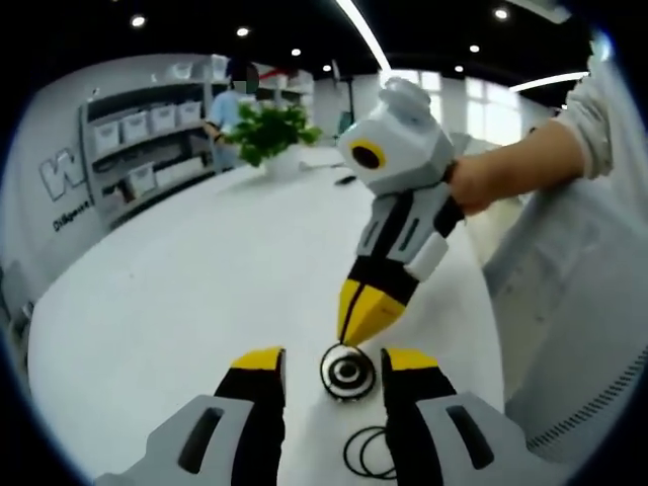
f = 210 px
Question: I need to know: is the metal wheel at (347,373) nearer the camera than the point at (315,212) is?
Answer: yes

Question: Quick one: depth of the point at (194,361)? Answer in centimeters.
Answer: 17 centimeters

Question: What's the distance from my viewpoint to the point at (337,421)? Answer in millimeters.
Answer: 126 millimeters

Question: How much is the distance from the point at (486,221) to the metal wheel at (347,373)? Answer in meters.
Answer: 2.69 meters

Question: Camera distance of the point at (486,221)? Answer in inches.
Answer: 81 inches

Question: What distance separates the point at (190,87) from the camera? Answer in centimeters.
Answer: 150 centimeters

